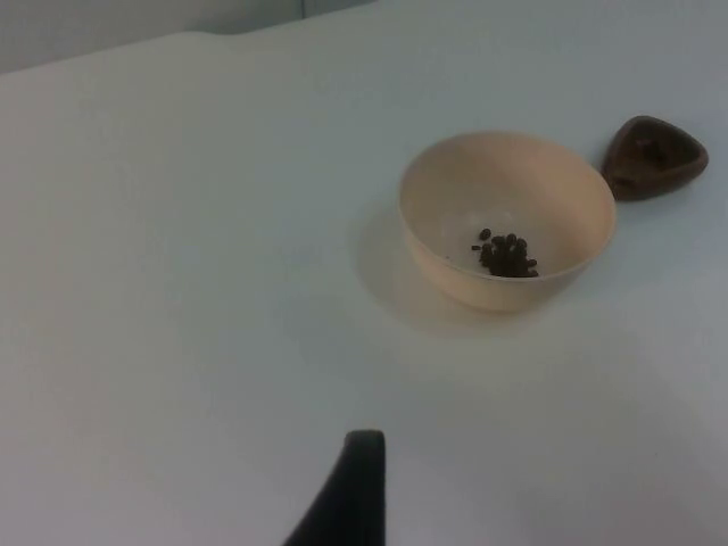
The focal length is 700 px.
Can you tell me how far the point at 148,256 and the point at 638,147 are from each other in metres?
0.41

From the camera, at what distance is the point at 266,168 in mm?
589

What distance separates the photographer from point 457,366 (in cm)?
46.4

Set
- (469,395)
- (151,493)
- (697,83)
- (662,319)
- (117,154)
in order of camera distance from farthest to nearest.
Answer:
(697,83) → (117,154) → (662,319) → (469,395) → (151,493)

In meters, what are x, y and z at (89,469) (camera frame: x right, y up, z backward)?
(-0.164, -0.108, -0.413)

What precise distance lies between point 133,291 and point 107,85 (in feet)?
0.86

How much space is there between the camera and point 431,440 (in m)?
0.43

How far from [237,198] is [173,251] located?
7.3 cm

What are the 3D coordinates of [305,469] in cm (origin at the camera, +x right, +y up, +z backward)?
(-3.8, -10.9, -41.5)

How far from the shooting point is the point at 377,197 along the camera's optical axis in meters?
0.57

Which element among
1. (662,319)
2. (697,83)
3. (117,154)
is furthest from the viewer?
(697,83)

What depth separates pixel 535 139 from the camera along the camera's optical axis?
20.01 inches

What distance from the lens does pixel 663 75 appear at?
0.69 metres

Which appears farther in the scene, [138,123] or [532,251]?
[138,123]

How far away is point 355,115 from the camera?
63.9 cm

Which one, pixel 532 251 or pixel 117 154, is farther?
pixel 117 154

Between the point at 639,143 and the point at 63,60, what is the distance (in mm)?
543

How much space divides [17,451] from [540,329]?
342 millimetres

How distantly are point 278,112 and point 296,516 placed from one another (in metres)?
0.38

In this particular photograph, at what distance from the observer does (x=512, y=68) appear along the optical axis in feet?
2.27

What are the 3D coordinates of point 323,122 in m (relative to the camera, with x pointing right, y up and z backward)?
(-0.041, 0.148, -0.631)

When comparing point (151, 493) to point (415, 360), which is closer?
point (151, 493)

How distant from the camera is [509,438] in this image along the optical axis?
0.43 metres
